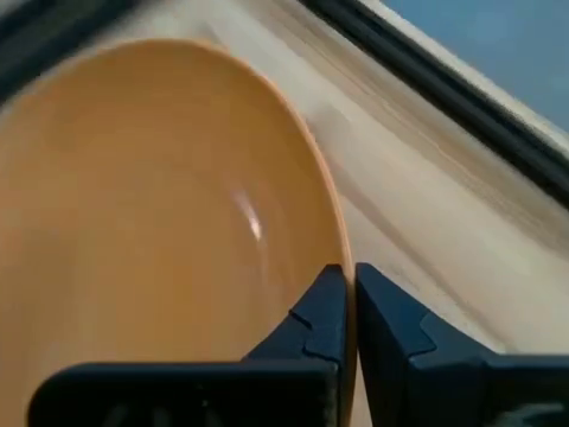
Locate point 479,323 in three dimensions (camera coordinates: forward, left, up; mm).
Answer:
(228, -120, -67)

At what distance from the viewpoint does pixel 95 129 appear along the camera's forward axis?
18.0 centimetres

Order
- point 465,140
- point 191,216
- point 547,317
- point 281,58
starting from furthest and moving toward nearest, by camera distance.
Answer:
point 281,58 → point 465,140 → point 547,317 → point 191,216

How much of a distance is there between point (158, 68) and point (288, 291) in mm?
105

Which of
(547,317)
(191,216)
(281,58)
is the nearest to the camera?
(191,216)

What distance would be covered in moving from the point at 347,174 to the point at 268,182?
0.134 meters

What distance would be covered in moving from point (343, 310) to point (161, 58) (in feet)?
0.430

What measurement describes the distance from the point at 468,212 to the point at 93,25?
1.108 feet

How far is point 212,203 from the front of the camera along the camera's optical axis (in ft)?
0.531

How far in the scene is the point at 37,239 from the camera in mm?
184

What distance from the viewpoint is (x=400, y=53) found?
283mm

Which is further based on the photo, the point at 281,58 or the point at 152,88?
the point at 281,58

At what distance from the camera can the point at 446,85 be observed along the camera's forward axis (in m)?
0.270

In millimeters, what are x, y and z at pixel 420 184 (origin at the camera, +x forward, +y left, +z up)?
(259, -93, 20)

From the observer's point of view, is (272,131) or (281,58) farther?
(281,58)

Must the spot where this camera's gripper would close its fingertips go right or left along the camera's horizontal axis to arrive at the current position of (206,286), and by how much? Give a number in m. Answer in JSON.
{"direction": "left", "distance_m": 0.049}

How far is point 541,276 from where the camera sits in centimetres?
23.1

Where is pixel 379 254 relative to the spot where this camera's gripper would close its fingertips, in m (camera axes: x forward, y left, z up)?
(0.141, -0.044, -0.008)

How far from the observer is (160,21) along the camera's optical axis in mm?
335

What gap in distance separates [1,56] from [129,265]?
0.268 meters

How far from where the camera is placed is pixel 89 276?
176 mm

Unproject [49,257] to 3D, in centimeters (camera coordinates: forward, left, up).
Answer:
(18.2, 10.6, -2.0)

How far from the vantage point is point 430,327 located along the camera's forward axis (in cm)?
6.7

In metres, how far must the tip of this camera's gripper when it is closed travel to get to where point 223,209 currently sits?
0.070

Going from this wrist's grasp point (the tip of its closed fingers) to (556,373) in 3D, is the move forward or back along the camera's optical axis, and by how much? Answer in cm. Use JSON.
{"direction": "back", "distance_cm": 7.5}

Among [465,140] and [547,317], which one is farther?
[465,140]

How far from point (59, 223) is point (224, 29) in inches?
8.51
